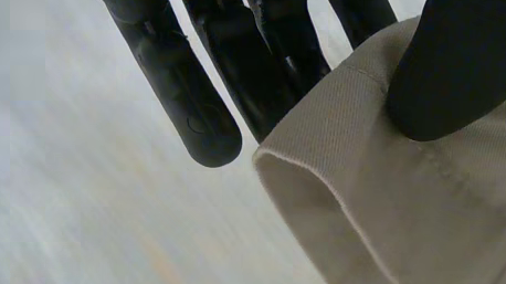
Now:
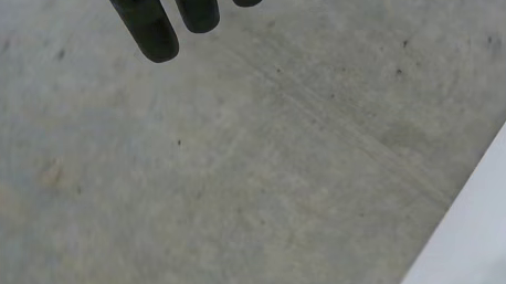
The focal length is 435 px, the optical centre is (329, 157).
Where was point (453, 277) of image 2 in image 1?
out of view
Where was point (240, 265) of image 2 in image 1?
out of view
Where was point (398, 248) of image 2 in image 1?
out of view
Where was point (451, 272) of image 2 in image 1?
out of view
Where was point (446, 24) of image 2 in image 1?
out of view
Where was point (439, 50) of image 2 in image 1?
out of view
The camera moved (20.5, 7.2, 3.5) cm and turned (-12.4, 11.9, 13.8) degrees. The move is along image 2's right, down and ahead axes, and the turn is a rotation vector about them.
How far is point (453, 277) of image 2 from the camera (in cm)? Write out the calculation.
Same point in image 1: out of view, so can't triangulate
Depth by eye: about 46.7 cm
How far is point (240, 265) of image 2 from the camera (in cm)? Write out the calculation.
Same point in image 1: out of view, so can't triangulate
Depth by eye: about 51.3 cm
